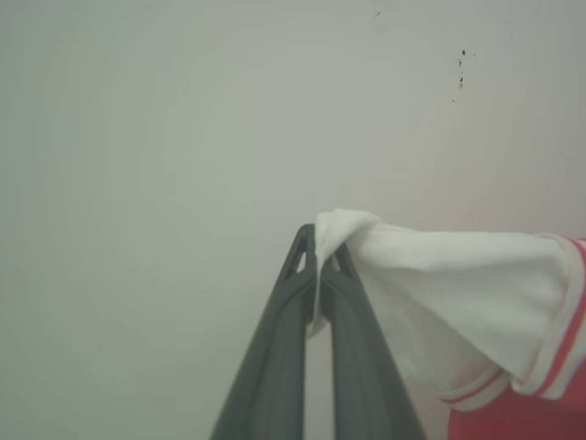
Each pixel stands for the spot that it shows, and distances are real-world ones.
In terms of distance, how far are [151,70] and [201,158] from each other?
4.23 inches

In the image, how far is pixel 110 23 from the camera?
13.02 inches

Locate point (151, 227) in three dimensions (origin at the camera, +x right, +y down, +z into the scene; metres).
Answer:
(-0.158, 0.008, 0.356)

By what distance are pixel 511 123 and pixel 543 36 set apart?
9.9cm

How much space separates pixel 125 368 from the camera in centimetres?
40.5

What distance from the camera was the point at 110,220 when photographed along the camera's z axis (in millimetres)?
362

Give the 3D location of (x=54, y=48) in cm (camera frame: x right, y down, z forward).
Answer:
(-26.8, -19.3, 34.7)

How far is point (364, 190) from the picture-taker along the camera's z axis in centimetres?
31.4

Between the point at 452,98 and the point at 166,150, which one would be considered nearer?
the point at 452,98

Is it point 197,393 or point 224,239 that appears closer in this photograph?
point 224,239

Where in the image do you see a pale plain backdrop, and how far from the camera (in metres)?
(124, 153), 0.345 metres

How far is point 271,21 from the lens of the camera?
30.7cm

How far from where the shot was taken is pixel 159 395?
1.336ft

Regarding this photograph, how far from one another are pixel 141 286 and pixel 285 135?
0.803 ft

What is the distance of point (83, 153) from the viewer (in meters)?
0.354

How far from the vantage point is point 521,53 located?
0.275 metres

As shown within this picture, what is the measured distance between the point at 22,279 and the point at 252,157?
1.094ft

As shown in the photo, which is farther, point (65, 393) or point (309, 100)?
point (65, 393)
